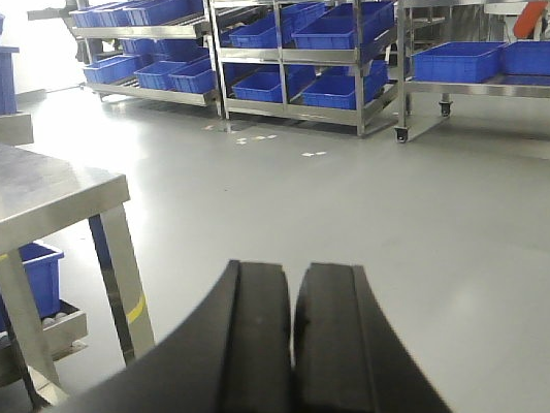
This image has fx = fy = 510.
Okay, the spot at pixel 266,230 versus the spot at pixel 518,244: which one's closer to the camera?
The spot at pixel 518,244, it seems.
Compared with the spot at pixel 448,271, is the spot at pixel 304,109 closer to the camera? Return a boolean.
False
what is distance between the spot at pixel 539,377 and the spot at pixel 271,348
approx 1.38 metres
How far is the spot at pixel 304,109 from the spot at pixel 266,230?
Somewhere around 1.46 metres.
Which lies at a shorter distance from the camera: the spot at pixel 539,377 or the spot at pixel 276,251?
That would be the spot at pixel 539,377.
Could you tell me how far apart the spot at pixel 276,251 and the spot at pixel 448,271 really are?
0.62 metres or so.
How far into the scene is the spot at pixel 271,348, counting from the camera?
About 0.09 metres.
